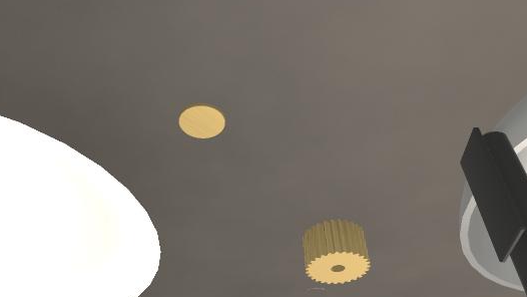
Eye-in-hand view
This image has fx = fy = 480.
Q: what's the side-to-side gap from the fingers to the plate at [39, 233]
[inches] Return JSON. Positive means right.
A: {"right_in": -4.2}
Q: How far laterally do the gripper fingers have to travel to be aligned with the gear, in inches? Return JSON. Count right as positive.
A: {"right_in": 1.8}
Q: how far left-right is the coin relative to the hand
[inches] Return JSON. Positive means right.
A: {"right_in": -0.6}
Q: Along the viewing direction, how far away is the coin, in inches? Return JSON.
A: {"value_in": 8.0}
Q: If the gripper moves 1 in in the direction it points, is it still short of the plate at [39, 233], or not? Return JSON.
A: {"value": true}
